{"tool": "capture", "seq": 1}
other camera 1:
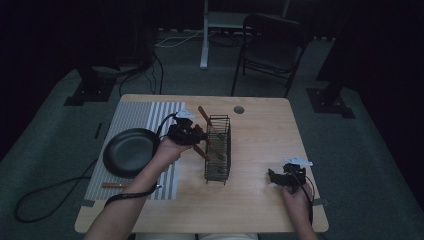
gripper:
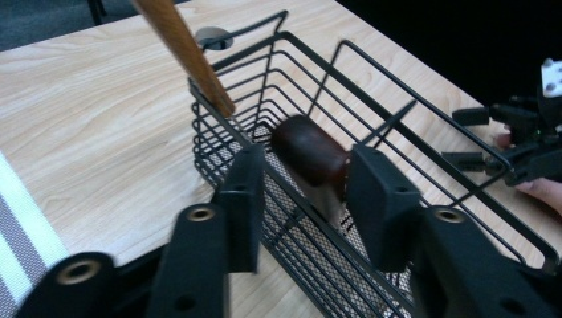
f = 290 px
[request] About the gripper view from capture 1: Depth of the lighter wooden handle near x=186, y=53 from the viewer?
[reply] 11.4 centimetres
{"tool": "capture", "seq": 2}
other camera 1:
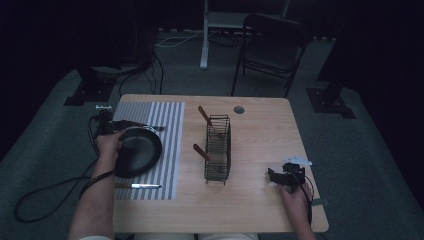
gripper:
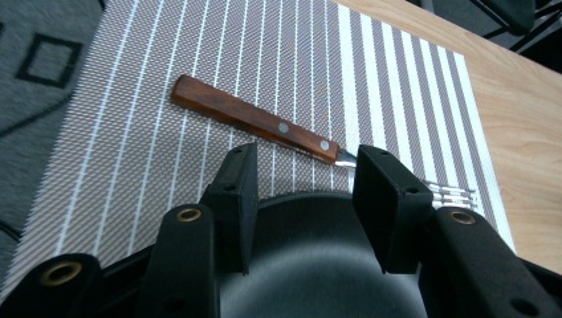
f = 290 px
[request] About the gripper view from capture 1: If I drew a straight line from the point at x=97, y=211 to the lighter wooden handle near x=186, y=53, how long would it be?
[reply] 17.9 centimetres
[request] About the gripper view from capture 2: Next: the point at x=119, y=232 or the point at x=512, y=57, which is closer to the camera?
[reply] The point at x=119, y=232
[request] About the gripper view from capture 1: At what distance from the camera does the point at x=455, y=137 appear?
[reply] 37.6 centimetres
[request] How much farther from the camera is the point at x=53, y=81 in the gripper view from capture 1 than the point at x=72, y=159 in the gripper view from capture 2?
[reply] 15.8 centimetres
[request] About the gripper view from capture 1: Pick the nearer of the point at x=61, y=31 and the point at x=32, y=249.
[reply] The point at x=32, y=249
